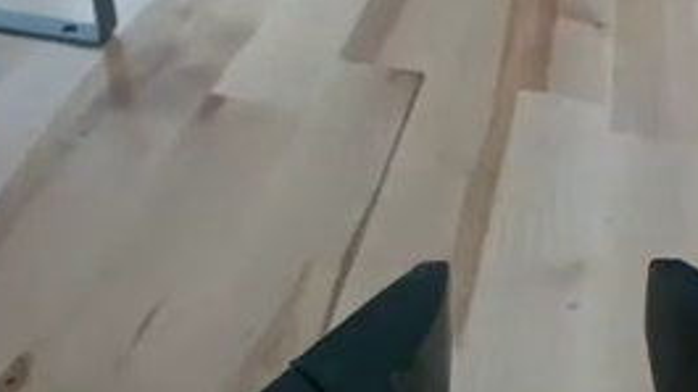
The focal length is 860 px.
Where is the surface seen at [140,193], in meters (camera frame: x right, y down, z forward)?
(-0.076, -0.002, 0.335)

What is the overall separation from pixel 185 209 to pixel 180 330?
0.191 ft

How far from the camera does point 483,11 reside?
444mm

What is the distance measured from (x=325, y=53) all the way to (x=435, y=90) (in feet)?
0.194

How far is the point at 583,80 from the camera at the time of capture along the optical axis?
1.301 feet

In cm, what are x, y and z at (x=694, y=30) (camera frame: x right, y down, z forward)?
(18.6, -8.9, 43.4)

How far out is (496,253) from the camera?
0.308 m

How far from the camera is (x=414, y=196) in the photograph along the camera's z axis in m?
0.333

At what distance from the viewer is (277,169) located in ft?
1.134

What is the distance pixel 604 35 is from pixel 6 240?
0.958ft

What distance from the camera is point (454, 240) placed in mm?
315

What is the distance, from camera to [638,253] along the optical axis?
0.307 meters

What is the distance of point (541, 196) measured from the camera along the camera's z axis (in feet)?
1.091

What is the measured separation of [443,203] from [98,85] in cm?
16.4

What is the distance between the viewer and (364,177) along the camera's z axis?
341 millimetres

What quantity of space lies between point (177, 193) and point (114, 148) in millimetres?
40

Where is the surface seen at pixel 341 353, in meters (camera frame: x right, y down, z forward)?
(0.000, 0.014, 0.079)

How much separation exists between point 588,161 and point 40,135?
223 millimetres
